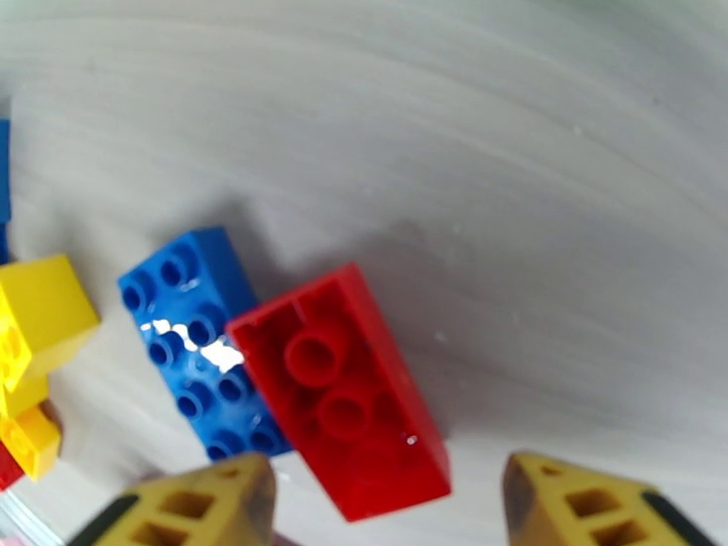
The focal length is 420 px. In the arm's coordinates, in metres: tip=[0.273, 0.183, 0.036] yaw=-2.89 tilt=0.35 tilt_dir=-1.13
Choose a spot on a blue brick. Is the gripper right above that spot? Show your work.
Blue brick: pixel (182, 294)
Where the gripper would land: (404, 467)
Offset right in the picture ≈ -0.055 m
Offset up in the picture ≈ 0.042 m
Picture right, in the arm's axes = (cos(yaw), sin(yaw)) = (cos(-2.89), sin(-2.89)) = (-0.969, -0.249)
Picture up, in the arm's axes = (-sin(yaw), cos(yaw)) = (0.249, -0.969)
Move = offset right × picture right + offset up × picture up = -0.055 × (-0.969, -0.249) + 0.042 × (0.249, -0.969) = (0.064, -0.027) m
New position = tip + move = (0.273, 0.183) + (0.064, -0.027) = (0.337, 0.156) m
Distance to move = √(0.064² + (-0.027)²) = 0.069 m
Lined up (within 0.02 m)? 0.069 ≥ 0.02, so no
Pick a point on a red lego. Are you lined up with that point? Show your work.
Red lego: pixel (323, 362)
Where the gripper would land: (404, 467)
Offset right in the picture ≈ -0.019 m
Offset up in the picture ≈ 0.028 m
Picture right, in the arm's axes = (cos(yaw), sin(yaw)) = (cos(-2.89), sin(-2.89)) = (-0.969, -0.249)
Picture up, in the arm's axes = (-sin(yaw), cos(yaw)) = (0.249, -0.969)
Move = offset right × picture right + offset up × picture up = -0.019 × (-0.969, -0.249) + 0.028 × (0.249, -0.969) = (0.025, -0.022) m
New position = tip + move = (0.273, 0.183) + (0.025, -0.022) = (0.298, 0.161) m
Distance to move = √(0.025² + (-0.022)²) = 0.033 m
Lined up (within 0.02 m)? 0.033 ≥ 0.02, so no
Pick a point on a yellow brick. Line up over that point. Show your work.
Yellow brick: pixel (48, 317)
Where the gripper would land: (404, 467)
Offset right in the picture ≈ -0.114 m
Offset up in the picture ≈ 0.034 m
Picture right, in the arm's axes = (cos(yaw), sin(yaw)) = (cos(-2.89), sin(-2.89)) = (-0.969, -0.249)
Picture up, in the arm's axes = (-sin(yaw), cos(yaw)) = (0.249, -0.969)
Move = offset right × picture right + offset up × picture up = -0.114 × (-0.969, -0.249) + 0.034 × (0.249, -0.969) = (0.119, -0.005) m
New position = tip + move = (0.273, 0.183) + (0.119, -0.005) = (0.392, 0.178) m
Distance to move = √(0.119² + (-0.005)²) = 0.119 m
Lined up already (within 0.02 m)? 0.119 ≥ 0.02, so no
